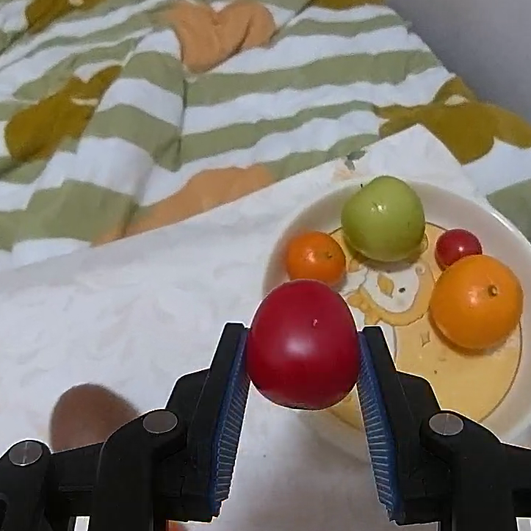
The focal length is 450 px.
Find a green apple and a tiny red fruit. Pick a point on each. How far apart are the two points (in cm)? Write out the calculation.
Green apple: pixel (383, 218), depth ≈ 27.9 cm
Tiny red fruit: pixel (458, 247), depth ≈ 29.4 cm
Difference across the image ≈ 5.9 cm
Depth difference = 29.4 - 27.9 = 1.5 cm
Distance = √(difference across the image² + depth difference²) = √(5.9² + 1.5²) = 6.1 cm
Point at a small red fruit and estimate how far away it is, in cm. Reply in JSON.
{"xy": [304, 343], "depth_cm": 10.2}
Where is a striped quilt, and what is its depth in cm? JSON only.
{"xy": [73, 82], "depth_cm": 65.7}
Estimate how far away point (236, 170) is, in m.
0.561
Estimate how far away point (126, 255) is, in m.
0.304
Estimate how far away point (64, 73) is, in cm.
68.2
